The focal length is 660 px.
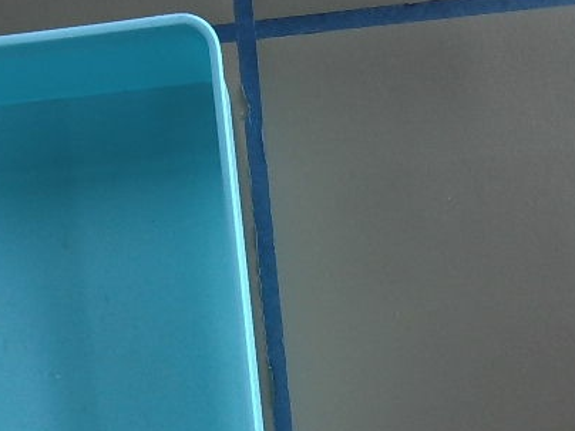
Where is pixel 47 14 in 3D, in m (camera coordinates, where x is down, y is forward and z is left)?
(-0.110, 0.356, 0.131)

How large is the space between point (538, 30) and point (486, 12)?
2.9 cm

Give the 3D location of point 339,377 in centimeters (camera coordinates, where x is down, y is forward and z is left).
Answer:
(9.0, 36.5, -2.9)

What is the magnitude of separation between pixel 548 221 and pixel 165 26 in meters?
0.227

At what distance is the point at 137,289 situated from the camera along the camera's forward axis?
36.2 centimetres

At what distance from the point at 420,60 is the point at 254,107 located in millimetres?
93

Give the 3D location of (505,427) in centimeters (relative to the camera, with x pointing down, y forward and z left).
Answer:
(11.6, 36.4, -12.0)

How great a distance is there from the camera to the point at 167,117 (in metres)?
0.356

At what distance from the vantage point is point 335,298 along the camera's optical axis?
0.362 m

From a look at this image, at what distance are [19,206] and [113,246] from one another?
56mm

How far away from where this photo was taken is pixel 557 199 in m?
0.355

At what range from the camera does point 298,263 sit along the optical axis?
361 mm

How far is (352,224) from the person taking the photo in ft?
1.178

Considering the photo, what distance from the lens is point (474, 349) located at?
1.186ft

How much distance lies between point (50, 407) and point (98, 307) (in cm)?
6.3

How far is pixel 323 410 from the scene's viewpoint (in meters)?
0.366

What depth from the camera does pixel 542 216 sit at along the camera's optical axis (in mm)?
356

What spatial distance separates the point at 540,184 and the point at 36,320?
285mm
